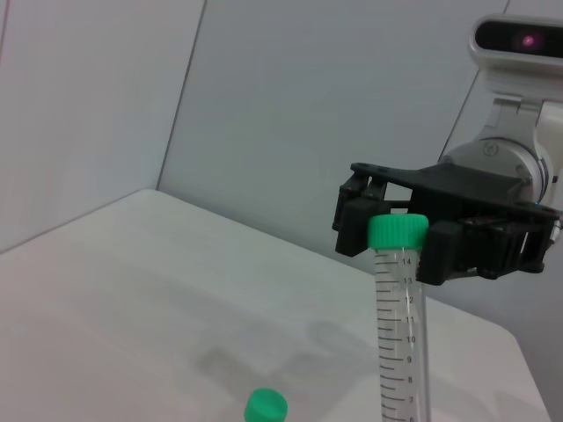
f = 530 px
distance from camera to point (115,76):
581 millimeters
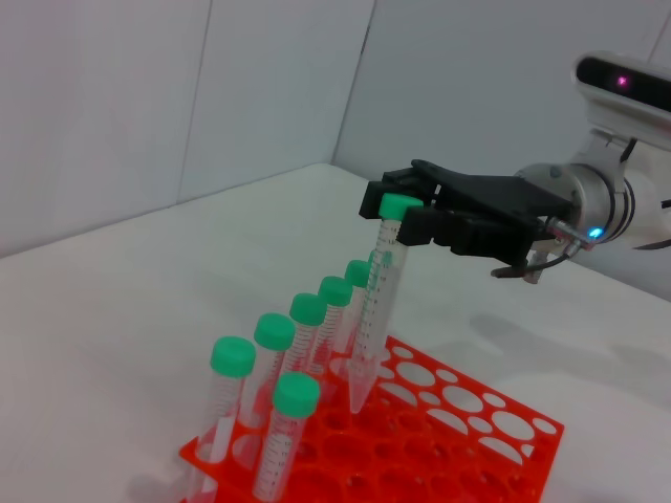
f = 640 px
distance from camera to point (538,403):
555 millimeters
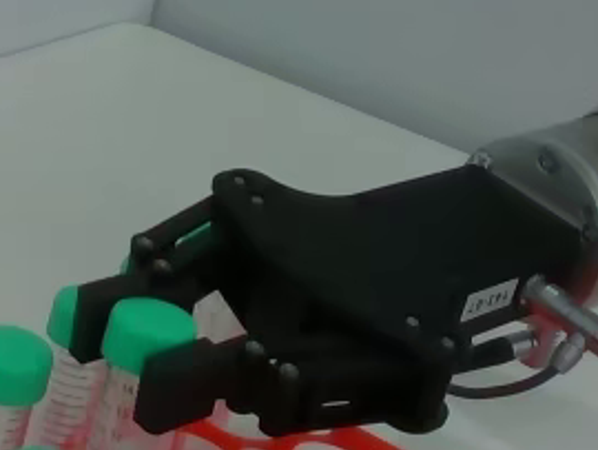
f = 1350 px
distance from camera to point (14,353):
297 millimeters
